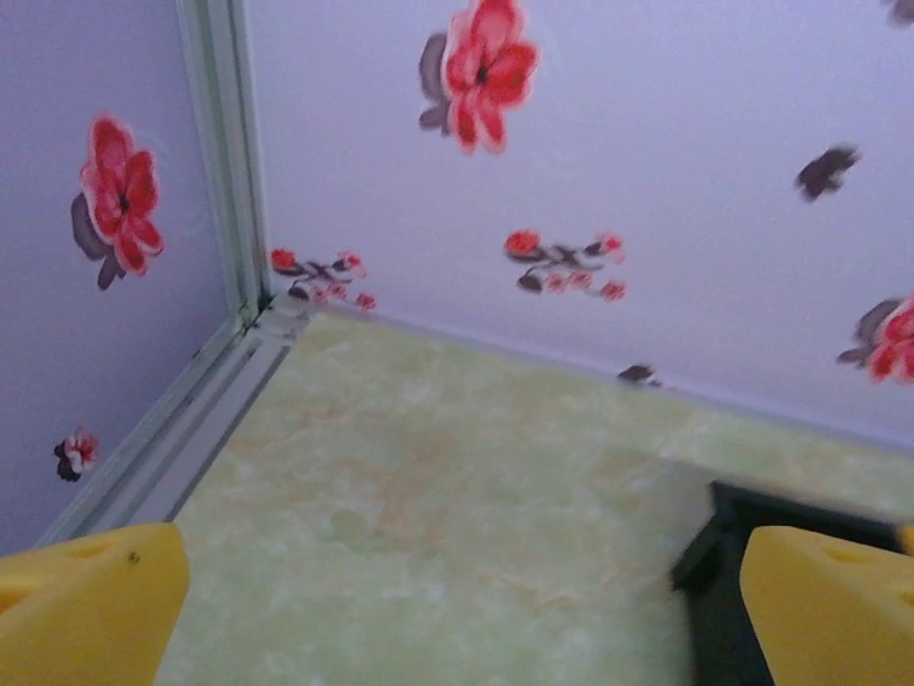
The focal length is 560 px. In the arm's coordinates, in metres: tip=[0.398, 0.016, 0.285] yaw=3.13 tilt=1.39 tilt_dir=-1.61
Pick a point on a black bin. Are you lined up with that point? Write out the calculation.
Black bin: at (729, 572)
Where the gripper would land, going straight down: below the picture
Offset right in the picture ≈ 0.181 m
Offset up in the picture ≈ 0.108 m
Picture right, in the arm's axes = (cos(yaw), sin(yaw)) = (cos(3.13), sin(3.13)) = (-1.000, 0.012)
Picture up, in the arm's axes = (-sin(yaw), cos(yaw)) = (-0.012, -1.000)
Move = offset right × picture right + offset up × picture up = 0.181 × (-1.000, 0.012) + 0.108 × (-0.012, -1.000) = (-0.182, -0.106) m
New position = tip + move = (0.398, 0.016) + (-0.182, -0.106) = (0.216, -0.090) m
Length of the move = √((-0.182)² + (-0.106)²) = 0.211 m
Lined up (within 0.02 m)? 0.211 ≥ 0.02, so no
